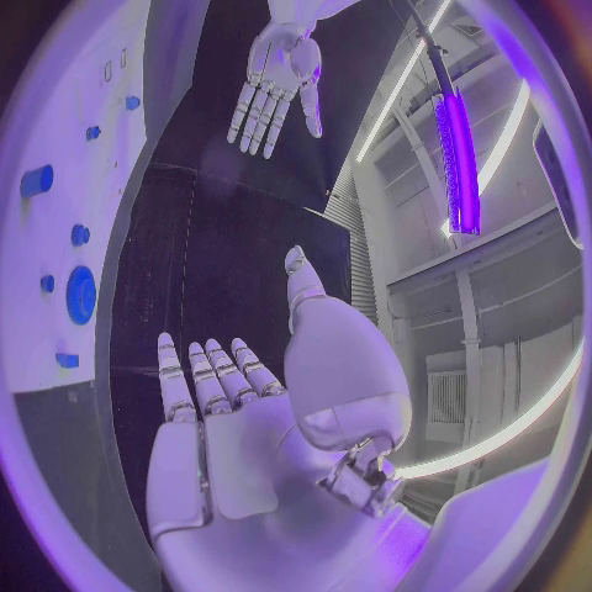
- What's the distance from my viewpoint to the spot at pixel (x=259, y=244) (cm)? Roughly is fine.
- 88 centimeters
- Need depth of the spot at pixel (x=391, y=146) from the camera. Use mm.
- 1848 millimeters
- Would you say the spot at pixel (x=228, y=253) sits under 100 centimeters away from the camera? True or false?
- true
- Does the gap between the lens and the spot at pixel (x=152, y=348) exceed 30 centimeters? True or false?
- true
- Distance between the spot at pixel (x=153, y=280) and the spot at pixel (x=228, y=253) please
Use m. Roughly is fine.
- 0.38 meters
